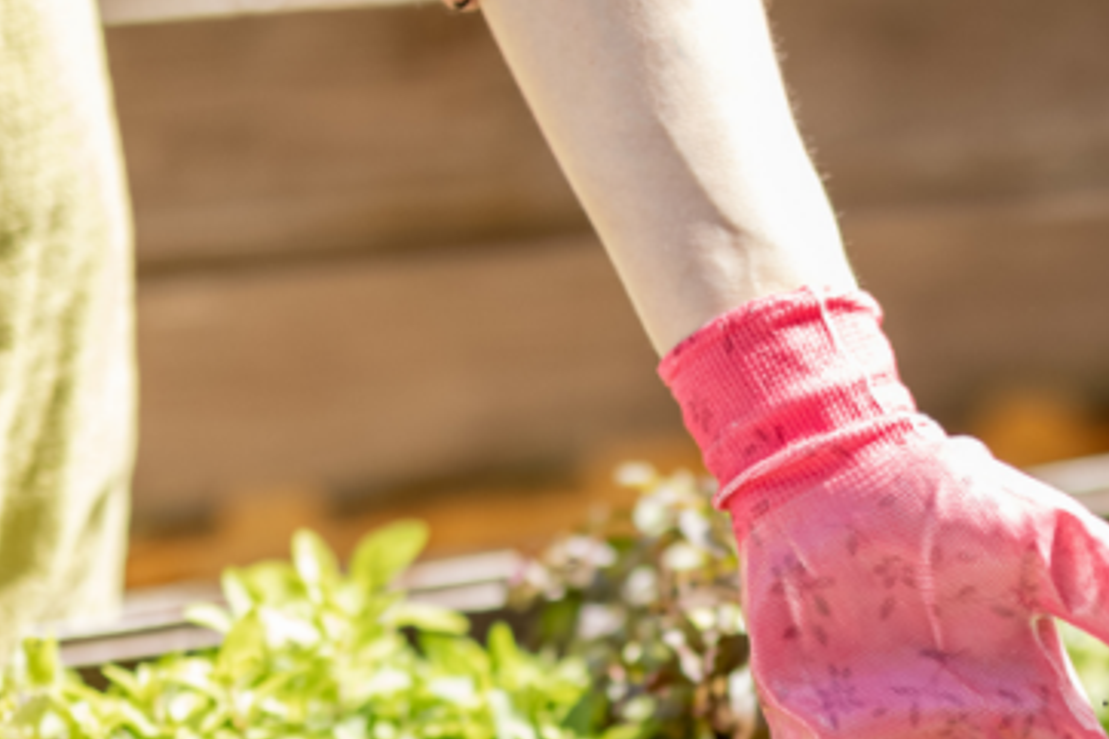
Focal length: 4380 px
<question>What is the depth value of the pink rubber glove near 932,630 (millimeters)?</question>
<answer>Approximately 1237 mm</answer>
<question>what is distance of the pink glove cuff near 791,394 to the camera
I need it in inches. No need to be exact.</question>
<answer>Approximately 48 in</answer>
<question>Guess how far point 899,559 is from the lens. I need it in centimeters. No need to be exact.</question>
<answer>Approximately 122 cm</answer>
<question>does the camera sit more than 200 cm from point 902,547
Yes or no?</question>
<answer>No</answer>
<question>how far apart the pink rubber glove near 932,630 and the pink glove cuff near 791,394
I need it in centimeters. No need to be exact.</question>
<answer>Approximately 8 cm</answer>
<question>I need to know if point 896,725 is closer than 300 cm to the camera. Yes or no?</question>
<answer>Yes</answer>
